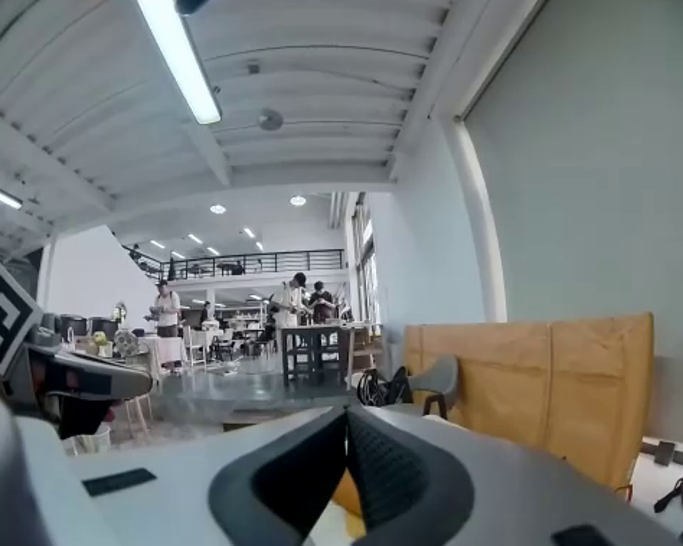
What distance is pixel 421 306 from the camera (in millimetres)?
1965

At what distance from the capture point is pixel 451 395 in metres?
1.045

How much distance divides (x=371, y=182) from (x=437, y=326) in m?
1.763

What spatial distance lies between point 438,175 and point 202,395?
3.251 metres

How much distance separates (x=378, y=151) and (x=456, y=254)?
1571 millimetres

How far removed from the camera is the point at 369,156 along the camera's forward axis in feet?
7.797

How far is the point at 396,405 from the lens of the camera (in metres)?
1.370

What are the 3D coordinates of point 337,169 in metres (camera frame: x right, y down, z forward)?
(-0.044, -1.214, 2.453)

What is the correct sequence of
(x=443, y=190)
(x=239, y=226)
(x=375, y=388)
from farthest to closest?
(x=239, y=226), (x=375, y=388), (x=443, y=190)

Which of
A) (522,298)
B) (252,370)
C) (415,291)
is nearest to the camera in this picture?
(522,298)

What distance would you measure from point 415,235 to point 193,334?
4.742m

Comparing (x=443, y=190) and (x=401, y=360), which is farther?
(x=401, y=360)

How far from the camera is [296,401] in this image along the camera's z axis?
1964 millimetres

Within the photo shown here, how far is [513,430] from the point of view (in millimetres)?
725

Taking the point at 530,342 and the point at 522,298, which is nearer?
the point at 530,342

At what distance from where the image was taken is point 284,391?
2.294 metres

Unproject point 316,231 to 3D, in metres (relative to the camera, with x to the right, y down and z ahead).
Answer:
(-0.783, -1.311, 6.756)

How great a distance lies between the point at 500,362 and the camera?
90.6 cm

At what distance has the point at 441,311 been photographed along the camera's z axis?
1.599 meters

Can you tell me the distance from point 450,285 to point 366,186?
5.242ft

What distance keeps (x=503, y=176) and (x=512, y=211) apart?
23.3 centimetres

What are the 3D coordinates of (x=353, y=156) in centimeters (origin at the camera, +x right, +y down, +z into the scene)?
(13.5, -133.8, 237.0)

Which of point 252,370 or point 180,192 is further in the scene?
point 252,370
